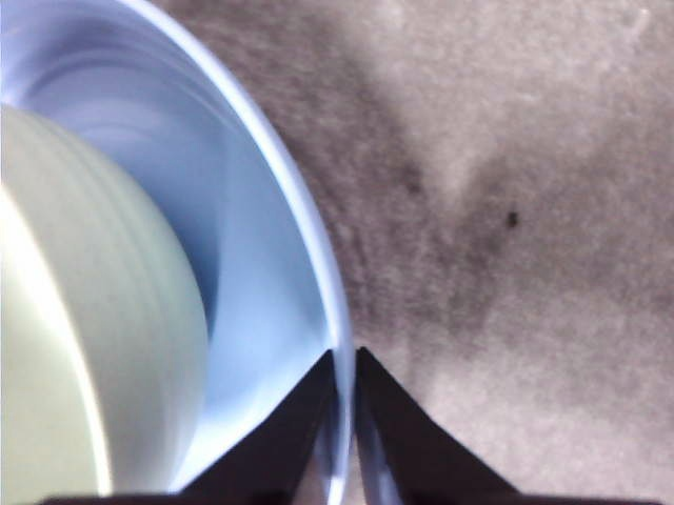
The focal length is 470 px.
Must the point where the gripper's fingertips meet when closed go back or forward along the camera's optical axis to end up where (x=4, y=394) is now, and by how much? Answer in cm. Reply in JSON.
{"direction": "forward", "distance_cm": 3.0}

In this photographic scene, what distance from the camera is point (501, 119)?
104 mm

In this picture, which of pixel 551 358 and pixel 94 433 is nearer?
pixel 94 433

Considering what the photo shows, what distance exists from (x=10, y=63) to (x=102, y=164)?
0.069 meters

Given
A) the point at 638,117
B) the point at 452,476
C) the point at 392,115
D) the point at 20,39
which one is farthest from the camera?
the point at 20,39

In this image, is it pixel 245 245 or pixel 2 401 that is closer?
pixel 245 245

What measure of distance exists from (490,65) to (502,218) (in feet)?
0.109

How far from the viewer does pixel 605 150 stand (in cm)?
9.7

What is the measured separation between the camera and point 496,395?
119mm

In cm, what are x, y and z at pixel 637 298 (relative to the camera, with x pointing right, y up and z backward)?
(6.2, -1.0, -10.1)

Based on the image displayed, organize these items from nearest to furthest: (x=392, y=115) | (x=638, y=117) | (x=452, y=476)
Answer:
(x=452, y=476) → (x=638, y=117) → (x=392, y=115)

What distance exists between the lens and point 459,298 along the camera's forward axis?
11.8 centimetres

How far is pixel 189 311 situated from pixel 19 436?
92 millimetres

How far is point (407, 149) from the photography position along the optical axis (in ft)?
0.374

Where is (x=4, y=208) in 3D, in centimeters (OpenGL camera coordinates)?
(-5.6, 0.7, -7.9)

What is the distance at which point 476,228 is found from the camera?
4.39 inches

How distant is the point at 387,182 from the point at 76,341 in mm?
75

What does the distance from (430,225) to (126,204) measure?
0.069m

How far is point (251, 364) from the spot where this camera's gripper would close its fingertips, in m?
0.033

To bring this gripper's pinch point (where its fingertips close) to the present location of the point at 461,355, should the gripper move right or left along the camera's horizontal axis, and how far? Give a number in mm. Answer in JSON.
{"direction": "right", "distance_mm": 29}

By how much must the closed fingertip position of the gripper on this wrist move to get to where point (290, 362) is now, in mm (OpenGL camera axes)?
(-16, -1, -9)

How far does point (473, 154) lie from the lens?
0.354 ft

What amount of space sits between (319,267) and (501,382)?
0.054m

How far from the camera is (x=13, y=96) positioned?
15.0 centimetres

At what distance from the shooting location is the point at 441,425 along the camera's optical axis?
0.128 meters

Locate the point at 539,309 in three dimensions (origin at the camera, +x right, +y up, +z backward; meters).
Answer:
(0.045, -0.014, -0.110)

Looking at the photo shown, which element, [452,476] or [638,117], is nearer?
[452,476]
